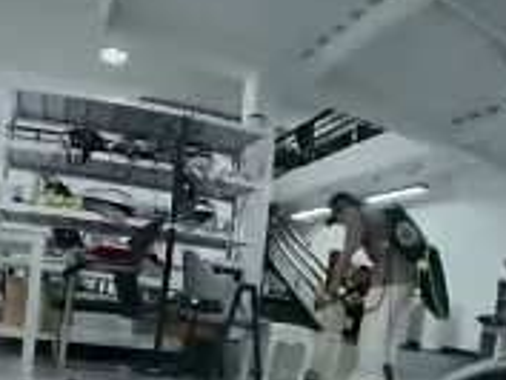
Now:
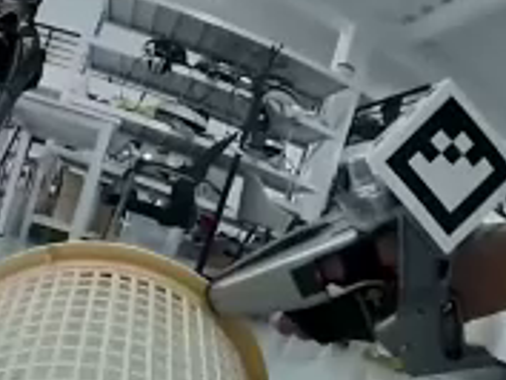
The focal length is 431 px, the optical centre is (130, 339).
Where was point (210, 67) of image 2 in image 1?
[127, 147]
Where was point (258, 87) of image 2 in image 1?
[177, 157]
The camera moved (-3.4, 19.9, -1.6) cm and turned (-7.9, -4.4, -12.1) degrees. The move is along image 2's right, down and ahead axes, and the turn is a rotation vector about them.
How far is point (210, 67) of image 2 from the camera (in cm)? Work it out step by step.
In image 1: (127, 147)
Lens distortion: too large to triangulate
Depth by eye: about 270.2 cm
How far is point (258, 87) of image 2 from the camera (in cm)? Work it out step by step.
In image 1: (177, 157)
Lens distortion: too large to triangulate
Depth by eye: about 251.2 cm
